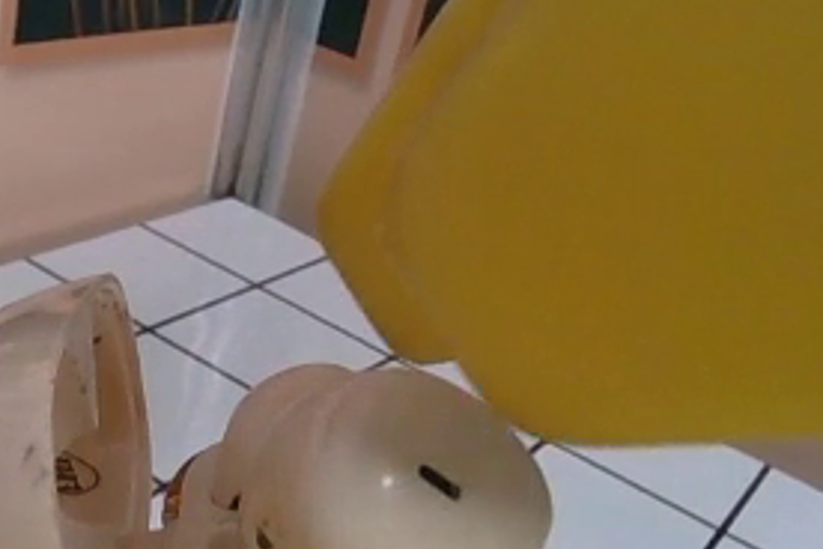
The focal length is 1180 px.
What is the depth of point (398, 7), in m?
0.80
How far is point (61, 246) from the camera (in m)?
0.75
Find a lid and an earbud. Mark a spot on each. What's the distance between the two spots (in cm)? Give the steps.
Lid: pixel (16, 487), depth ≈ 6.7 cm
Earbud: pixel (395, 502), depth ≈ 6.5 cm
Gap in the image plane ≈ 2.1 cm
Depth gap = 6.7 - 6.5 = 0.2 cm
Straight-line distance = √(gap in the image plane² + depth gap²) = √(2.1² + 0.2²) = 2.1 cm
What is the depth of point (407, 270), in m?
0.06
